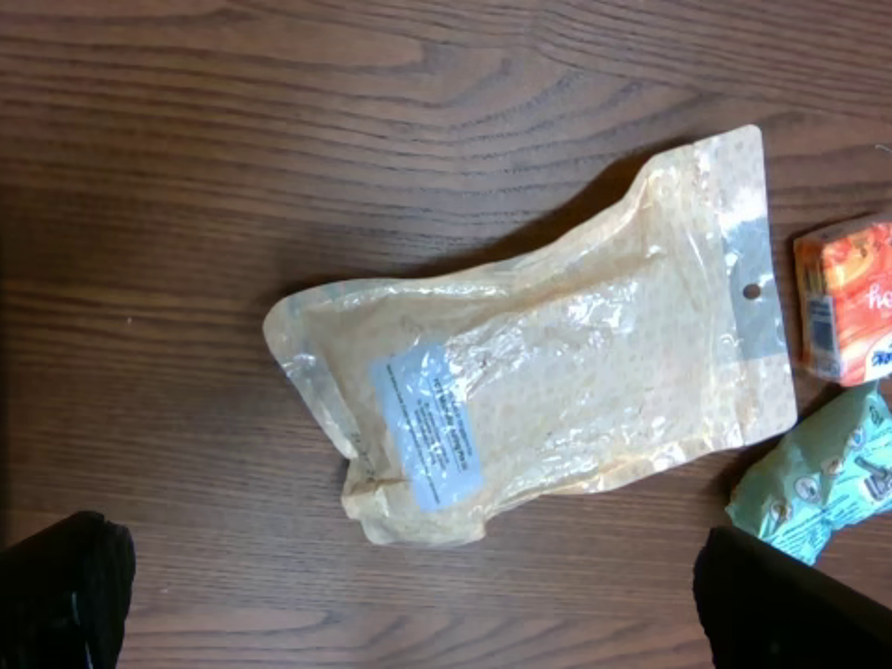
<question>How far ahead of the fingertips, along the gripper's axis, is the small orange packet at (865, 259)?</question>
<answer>19.5 cm along the approach axis.</answer>
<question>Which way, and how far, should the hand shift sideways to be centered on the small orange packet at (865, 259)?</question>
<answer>For the small orange packet at (865, 259): 21.3 cm right.</answer>
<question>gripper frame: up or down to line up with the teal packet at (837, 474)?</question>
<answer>In the tool frame, the vertical direction toward the teal packet at (837, 474) is down.</answer>
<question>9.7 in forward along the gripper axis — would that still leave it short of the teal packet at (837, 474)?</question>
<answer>no</answer>
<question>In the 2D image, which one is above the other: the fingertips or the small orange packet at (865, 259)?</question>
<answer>In the 2D image, the small orange packet at (865, 259) is above the fingertips.</answer>
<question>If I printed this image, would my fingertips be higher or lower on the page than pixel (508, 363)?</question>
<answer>In the image, the fingertips appear lower than pixel (508, 363).</answer>
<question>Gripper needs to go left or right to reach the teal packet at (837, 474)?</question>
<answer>Right, as far as I can tell.</answer>
